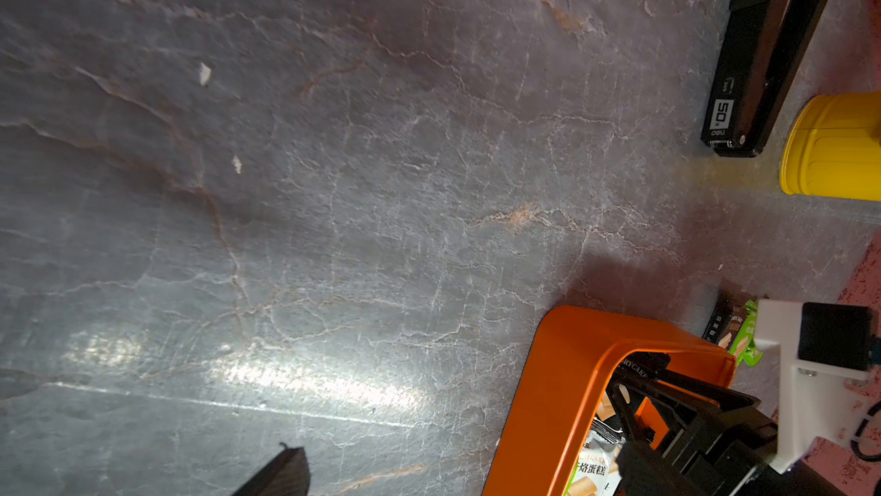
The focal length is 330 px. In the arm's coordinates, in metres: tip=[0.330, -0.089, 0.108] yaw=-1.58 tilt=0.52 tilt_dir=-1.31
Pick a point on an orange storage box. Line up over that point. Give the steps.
Orange storage box: at (583, 339)
Going straight down, the gripper lands at: (376, 321)
Offset right in the image ~ 0.119 m
Offset up in the image ~ -0.025 m
Image right, in the arm's axes = (cos(yaw), sin(yaw)) = (cos(-1.58), sin(-1.58)) = (-0.009, -1.000)
Image up, in the arm's axes = (-sin(yaw), cos(yaw)) = (1.000, -0.009)
Move = offset right * image right + offset up * image up = 0.119 * (-0.009, -1.000) + (-0.025) * (1.000, -0.009) = (-0.026, -0.119) m
Goal = tip + move = (0.330, -0.089) + (-0.026, -0.119) = (0.304, -0.208) m
Length of the move = sqrt((-0.026)**2 + (-0.119)**2) = 0.122 m
Already lined up (within 0.02 m)? 0.122 >= 0.02, so no
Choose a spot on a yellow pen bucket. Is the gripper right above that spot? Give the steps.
Yellow pen bucket: at (854, 141)
Going straight down, the gripper lands at: (376, 321)
Offset right in the image ~ 0.411 m
Offset up in the image ~ 0.088 m
Image right, in the arm's axes = (cos(yaw), sin(yaw)) = (cos(-1.58), sin(-1.58)) = (-0.009, -1.000)
Image up, in the arm's axes = (-sin(yaw), cos(yaw)) = (1.000, -0.009)
Move = offset right * image right + offset up * image up = 0.411 * (-0.009, -1.000) + 0.088 * (1.000, -0.009) = (0.084, -0.412) m
Goal = tip + move = (0.330, -0.089) + (0.084, -0.412) = (0.414, -0.501) m
Length of the move = sqrt(0.084**2 + (-0.412)**2) = 0.420 m
Lined up (within 0.02 m)? 0.420 >= 0.02, so no
